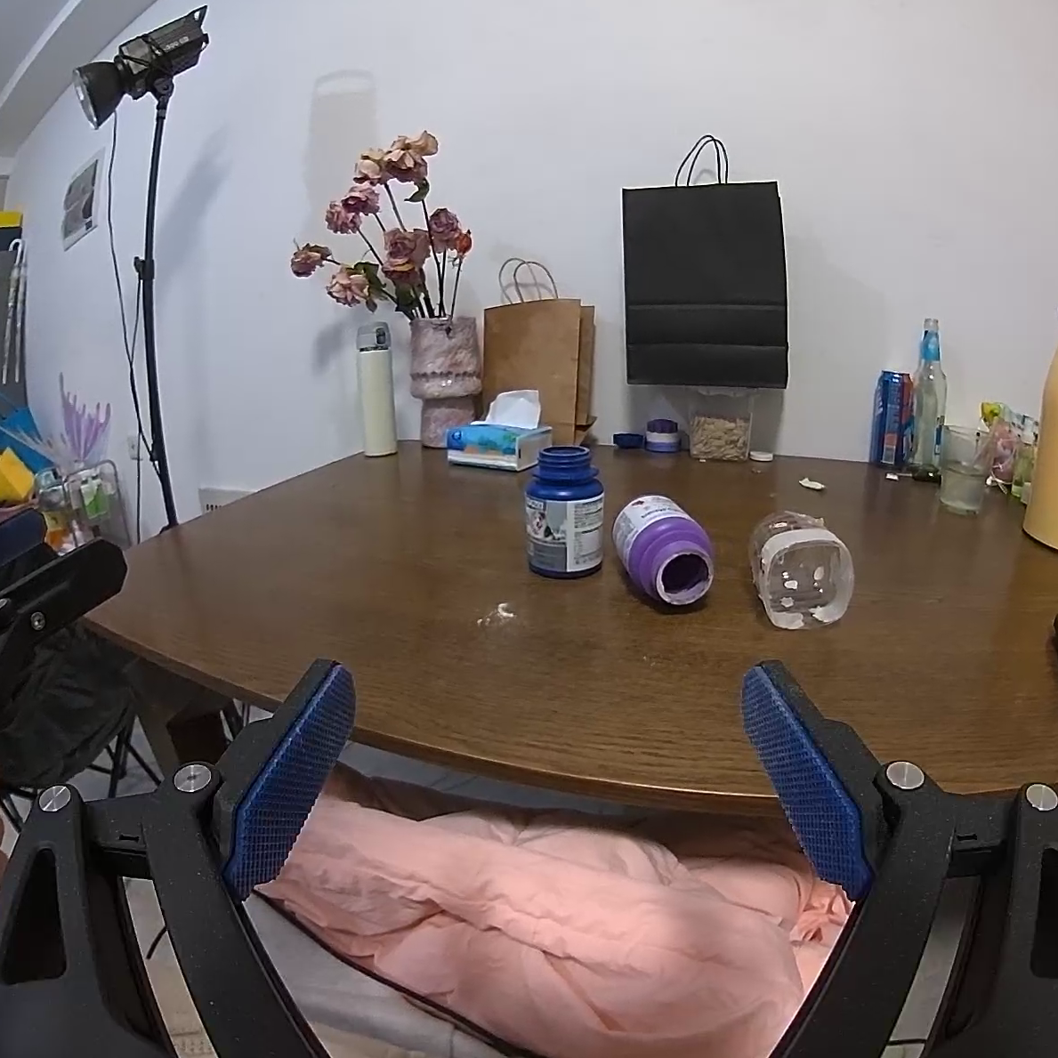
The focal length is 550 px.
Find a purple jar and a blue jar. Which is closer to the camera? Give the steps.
Purple jar: at (668, 555), depth ≈ 35.5 cm
Blue jar: at (564, 496), depth ≈ 41.2 cm
Compare the depths: 35.5 < 41.2
Answer: purple jar
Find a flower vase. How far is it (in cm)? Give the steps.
Position in the image: (446, 371)
Edges: (411, 383), (481, 381)
Size in the image = √((481 - 411)² + (383 - 381)²) = 70 px
True size ≈ 12.4 cm
Depth = focal length × true size / size in the image = 550 × 12.4 / 70 = 97.4 cm
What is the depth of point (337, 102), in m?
0.92
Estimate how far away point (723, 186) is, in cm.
68.1
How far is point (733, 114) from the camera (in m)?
0.73
